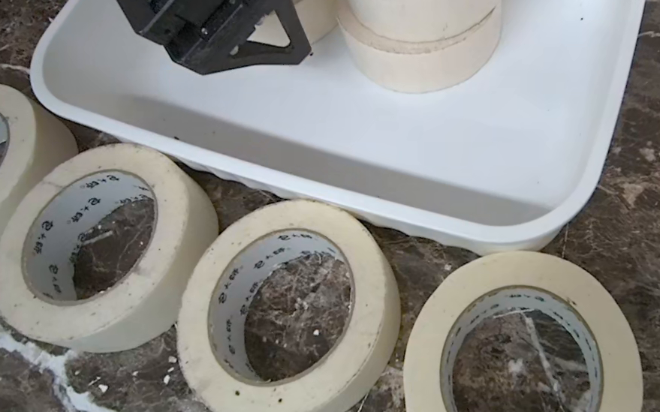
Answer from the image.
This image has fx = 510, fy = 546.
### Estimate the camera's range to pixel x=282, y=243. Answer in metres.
Estimated at 0.318 metres.

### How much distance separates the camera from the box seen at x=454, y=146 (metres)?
About 0.330 metres from the camera.

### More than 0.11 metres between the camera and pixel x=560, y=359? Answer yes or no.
Yes

